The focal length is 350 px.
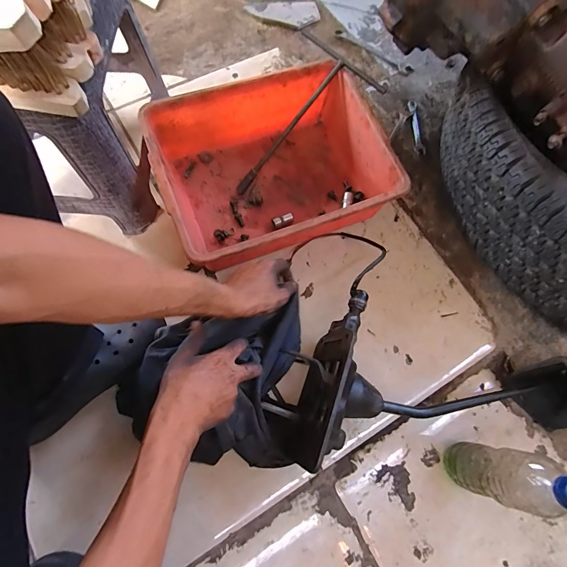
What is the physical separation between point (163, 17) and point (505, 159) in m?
0.81

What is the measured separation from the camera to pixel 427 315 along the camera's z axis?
645 millimetres

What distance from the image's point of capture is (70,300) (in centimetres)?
27.8

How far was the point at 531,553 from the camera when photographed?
531mm

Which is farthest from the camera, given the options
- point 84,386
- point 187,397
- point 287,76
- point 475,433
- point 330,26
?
point 330,26

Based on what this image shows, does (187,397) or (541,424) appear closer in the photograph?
(187,397)

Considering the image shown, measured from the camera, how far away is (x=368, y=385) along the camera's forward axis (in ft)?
1.72

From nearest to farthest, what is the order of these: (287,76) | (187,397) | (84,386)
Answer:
(187,397), (84,386), (287,76)

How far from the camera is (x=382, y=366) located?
60.2 cm

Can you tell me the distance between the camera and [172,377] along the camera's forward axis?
1.298 feet

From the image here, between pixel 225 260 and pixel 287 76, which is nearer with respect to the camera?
pixel 225 260

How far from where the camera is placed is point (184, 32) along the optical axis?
2.678ft

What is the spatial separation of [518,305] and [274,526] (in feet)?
1.80

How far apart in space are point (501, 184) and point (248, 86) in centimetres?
45.4

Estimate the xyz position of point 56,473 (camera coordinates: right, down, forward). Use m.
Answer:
(-0.342, 0.286, 0.532)

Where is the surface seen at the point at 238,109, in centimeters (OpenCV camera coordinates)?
(-8.5, -32.6, 66.4)

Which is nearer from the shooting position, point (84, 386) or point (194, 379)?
point (194, 379)

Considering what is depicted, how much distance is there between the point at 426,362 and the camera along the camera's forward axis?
61.6 centimetres

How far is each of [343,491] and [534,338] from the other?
16.53 inches

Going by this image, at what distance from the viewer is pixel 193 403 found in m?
0.38

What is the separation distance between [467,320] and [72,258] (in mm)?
627

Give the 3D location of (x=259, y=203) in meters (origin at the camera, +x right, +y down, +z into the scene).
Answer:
(-0.046, -0.155, 0.689)

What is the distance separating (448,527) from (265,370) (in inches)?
14.44
